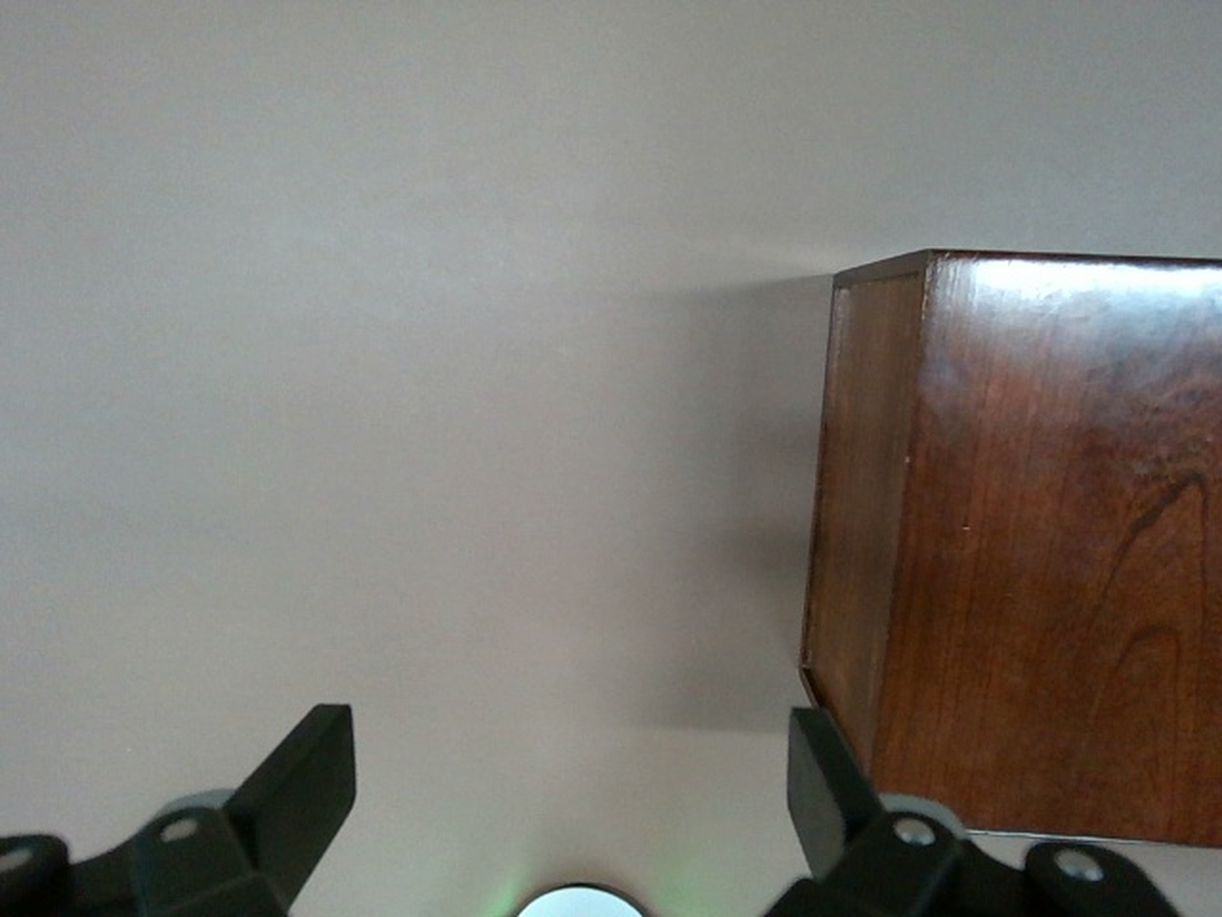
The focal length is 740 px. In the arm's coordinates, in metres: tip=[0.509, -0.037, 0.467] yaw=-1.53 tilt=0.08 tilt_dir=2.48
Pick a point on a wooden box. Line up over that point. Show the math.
Wooden box: pixel (1012, 644)
Going straight down, the gripper lands at: (634, 456)
Error right in the picture ≈ 0.224 m
Error up in the picture ≈ -0.084 m
Picture right, in the arm's axes = (cos(yaw), sin(yaw)) = (cos(-1.53), sin(-1.53)) = (0.041, -0.999)
Picture up, in the arm's axes = (-sin(yaw), cos(yaw)) = (0.999, 0.041)
Move = error right · picture right + error up · picture up = 0.224 · (0.041, -0.999) + (-0.084) · (0.999, 0.041) = (-0.075, -0.227) m
Target = tip + move = (0.509, -0.037) + (-0.075, -0.227) = (0.434, -0.264) m
Distance to move = √((-0.075)² + (-0.227)²) = 0.239 m
Lined up already (within 0.02 m)? 0.239 ≥ 0.02, so no
